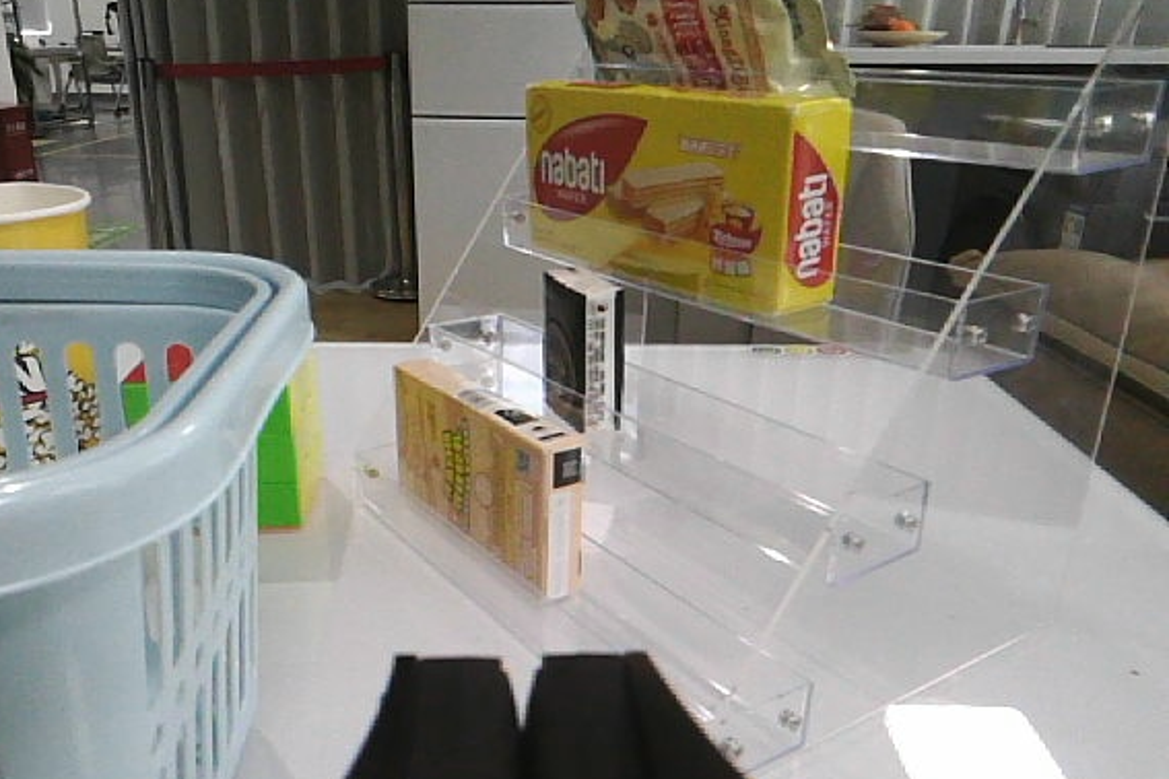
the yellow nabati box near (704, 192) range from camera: 47.2 centimetres
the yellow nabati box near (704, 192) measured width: 9.3 centimetres
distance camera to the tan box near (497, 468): 50.7 centimetres
